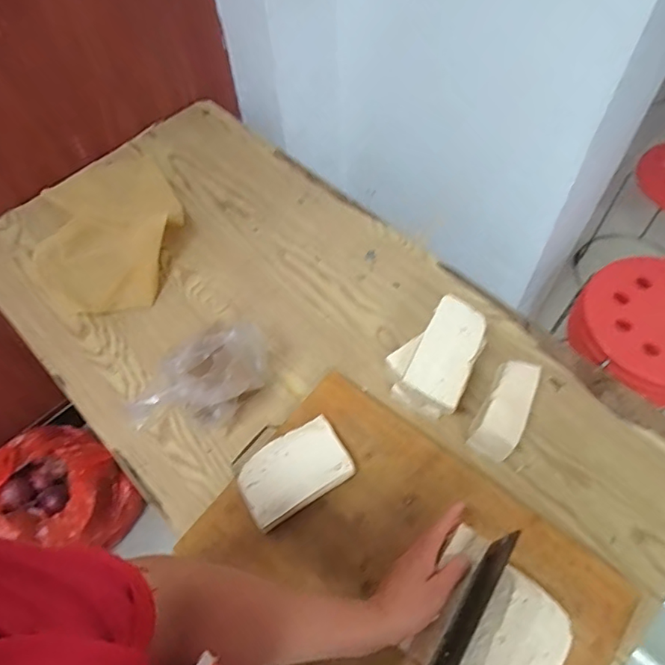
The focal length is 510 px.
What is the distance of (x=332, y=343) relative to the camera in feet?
2.594

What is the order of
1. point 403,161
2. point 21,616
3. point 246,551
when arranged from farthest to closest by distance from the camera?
point 403,161, point 246,551, point 21,616

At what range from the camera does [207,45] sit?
1.097m

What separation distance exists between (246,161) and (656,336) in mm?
880

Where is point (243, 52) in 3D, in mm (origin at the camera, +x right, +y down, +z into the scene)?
(-199, -623, 1127)

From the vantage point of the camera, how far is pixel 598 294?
1.054 metres

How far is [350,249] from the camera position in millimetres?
886

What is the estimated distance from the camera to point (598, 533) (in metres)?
0.630

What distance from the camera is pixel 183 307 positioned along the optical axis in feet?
2.793

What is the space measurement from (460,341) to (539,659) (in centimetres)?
36.4

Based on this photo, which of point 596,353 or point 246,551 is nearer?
point 246,551

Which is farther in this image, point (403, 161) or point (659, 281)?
point (403, 161)

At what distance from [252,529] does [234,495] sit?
50 mm

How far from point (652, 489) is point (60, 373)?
0.863 meters

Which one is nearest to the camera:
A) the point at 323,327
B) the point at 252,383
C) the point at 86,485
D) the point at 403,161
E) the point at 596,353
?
the point at 252,383

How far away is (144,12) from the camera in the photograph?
937mm

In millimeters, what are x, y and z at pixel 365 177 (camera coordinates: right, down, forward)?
(86, -409, 1336)

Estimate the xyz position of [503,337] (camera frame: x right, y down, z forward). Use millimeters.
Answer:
(264, 7, 781)

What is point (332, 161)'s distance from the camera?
130.3 cm

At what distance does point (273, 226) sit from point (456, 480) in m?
0.538

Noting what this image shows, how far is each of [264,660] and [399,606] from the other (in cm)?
13.6

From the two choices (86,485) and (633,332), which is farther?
(86,485)

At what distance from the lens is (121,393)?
2.529 ft
